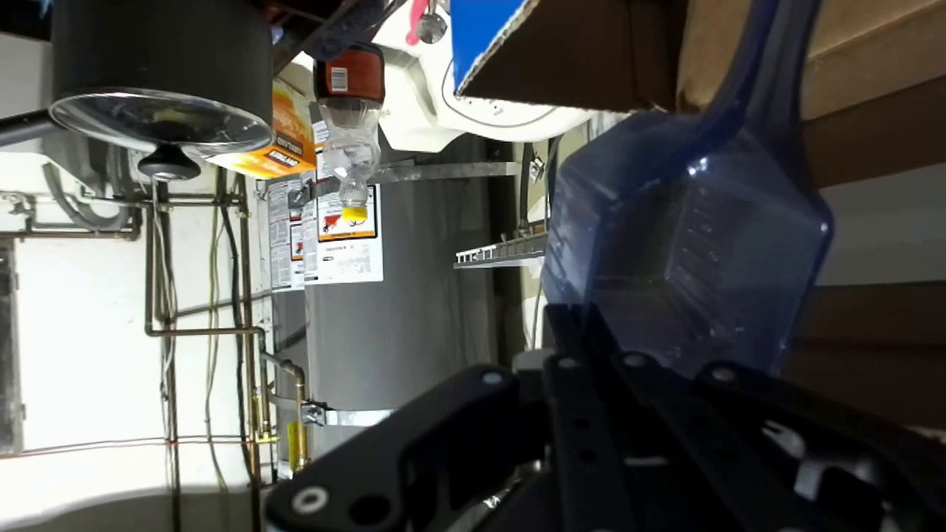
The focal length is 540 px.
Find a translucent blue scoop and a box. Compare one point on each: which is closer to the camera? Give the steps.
Translucent blue scoop: pixel (691, 226), depth ≈ 16.0 cm
Box: pixel (287, 157), depth ≈ 86.1 cm
Compare the depths: 16.0 < 86.1
Answer: translucent blue scoop
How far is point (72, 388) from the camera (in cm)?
175.4
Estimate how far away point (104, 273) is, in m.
1.807
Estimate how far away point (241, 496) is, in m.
1.941
